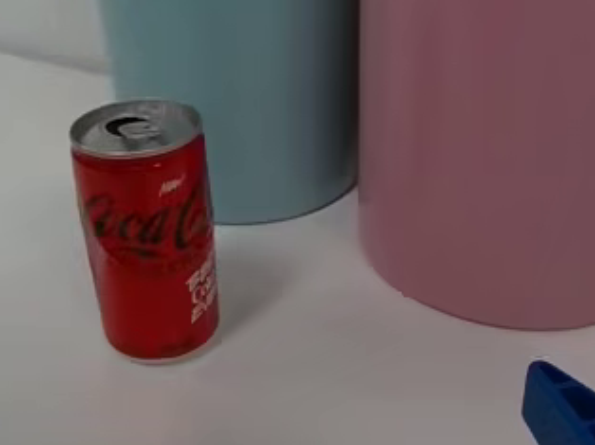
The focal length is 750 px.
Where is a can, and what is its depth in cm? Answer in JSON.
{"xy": [143, 186], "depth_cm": 27.6}
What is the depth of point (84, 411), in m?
0.299
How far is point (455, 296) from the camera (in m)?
0.333
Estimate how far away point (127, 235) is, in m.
0.287
